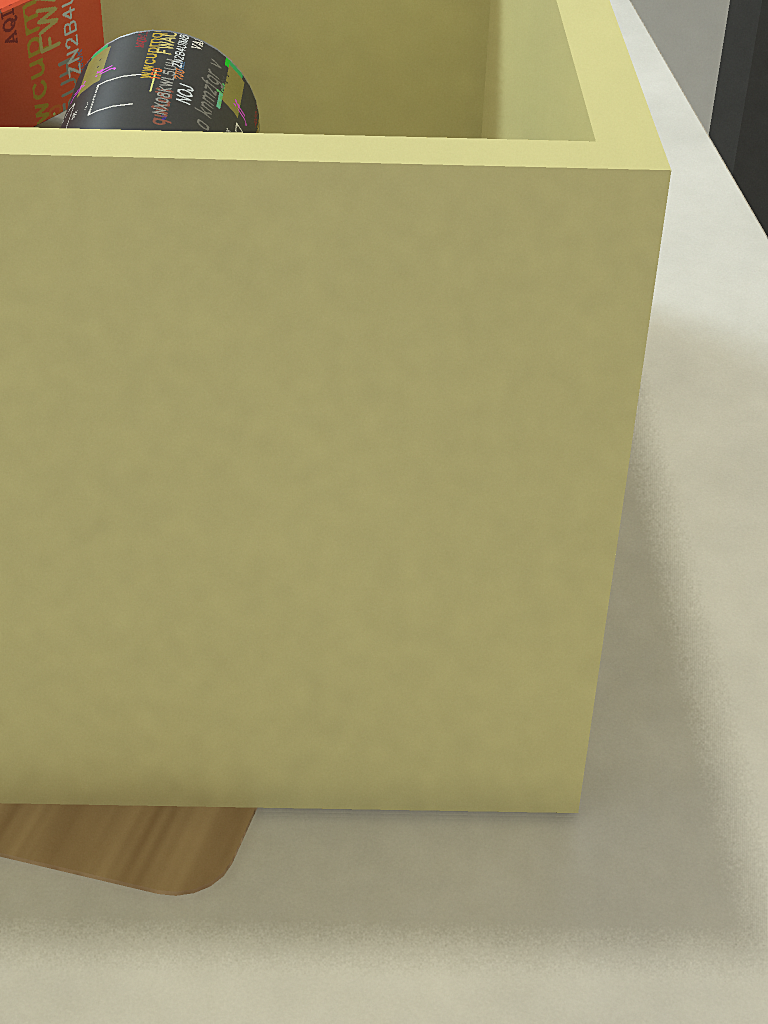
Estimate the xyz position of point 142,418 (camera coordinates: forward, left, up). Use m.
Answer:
(0.316, 0.049, 0.019)

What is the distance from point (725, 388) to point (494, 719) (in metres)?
0.229

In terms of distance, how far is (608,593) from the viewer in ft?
1.127

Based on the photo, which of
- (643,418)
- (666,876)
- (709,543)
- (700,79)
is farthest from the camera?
(700,79)

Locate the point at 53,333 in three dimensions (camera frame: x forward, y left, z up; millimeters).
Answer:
(305, 65, 35)

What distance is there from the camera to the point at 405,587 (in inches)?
13.49

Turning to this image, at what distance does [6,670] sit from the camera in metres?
0.357

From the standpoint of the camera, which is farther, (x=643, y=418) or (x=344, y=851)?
(x=643, y=418)

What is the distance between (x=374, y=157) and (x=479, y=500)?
3.11 inches

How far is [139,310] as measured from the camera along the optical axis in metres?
0.302

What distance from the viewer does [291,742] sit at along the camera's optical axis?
371 millimetres

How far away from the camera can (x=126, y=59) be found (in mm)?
415

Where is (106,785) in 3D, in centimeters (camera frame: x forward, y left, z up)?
(37.9, 6.8, -6.7)

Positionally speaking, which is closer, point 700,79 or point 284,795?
point 284,795

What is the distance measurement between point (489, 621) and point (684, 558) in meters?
0.141

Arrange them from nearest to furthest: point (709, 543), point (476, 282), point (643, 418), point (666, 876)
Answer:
point (476, 282), point (666, 876), point (709, 543), point (643, 418)

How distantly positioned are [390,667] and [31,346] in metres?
0.110

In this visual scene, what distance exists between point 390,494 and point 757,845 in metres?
0.134

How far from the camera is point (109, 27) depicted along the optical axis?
55.9 centimetres

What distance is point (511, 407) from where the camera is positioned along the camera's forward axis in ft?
1.033

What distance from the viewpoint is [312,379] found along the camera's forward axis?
1.020 feet
